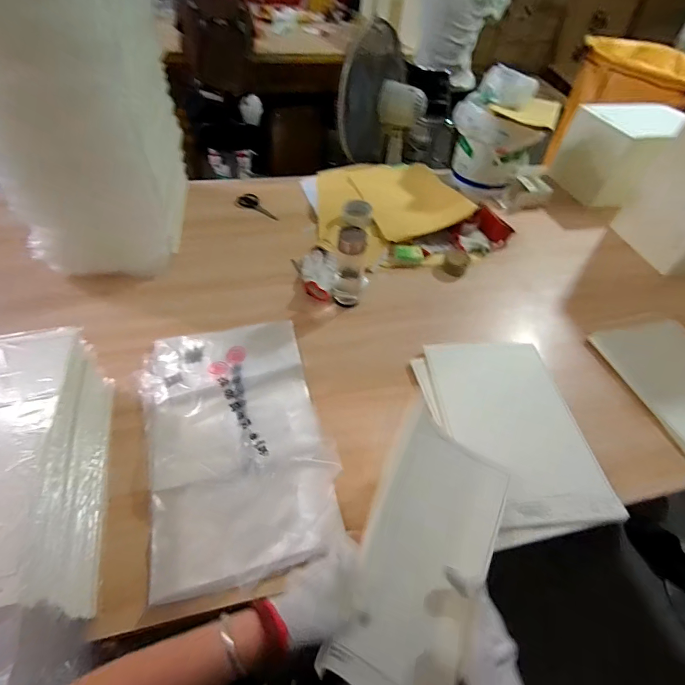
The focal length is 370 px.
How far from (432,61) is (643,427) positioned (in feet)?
7.079

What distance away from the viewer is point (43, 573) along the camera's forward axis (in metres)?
0.422

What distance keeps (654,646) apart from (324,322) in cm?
142.0

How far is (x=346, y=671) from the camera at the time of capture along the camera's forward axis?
46.9 cm

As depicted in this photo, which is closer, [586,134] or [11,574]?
[11,574]

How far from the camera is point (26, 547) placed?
396mm

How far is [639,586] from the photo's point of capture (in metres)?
1.199

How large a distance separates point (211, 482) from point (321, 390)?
261 mm

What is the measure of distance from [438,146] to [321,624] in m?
2.535

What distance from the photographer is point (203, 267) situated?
94.1 cm

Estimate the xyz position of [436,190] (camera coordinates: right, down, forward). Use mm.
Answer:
(291, -472, 1139)

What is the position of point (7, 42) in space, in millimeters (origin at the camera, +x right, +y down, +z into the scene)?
(-540, -483, 593)

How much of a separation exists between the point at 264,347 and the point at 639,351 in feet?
2.613

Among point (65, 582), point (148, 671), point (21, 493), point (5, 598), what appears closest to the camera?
point (148, 671)

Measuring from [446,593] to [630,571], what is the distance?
3.830 ft

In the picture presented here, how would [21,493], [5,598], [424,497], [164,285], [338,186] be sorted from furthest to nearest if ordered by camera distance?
[338,186] > [164,285] > [424,497] > [21,493] > [5,598]

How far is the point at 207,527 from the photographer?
549 millimetres

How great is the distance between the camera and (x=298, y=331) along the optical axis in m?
0.835

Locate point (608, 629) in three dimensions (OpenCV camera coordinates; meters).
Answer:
(0.858, 0.926, 1.187)

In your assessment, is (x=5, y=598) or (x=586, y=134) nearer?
(x=5, y=598)

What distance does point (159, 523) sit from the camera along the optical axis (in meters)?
0.564

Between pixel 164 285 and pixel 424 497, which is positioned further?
pixel 164 285

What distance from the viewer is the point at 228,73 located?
179.2 cm
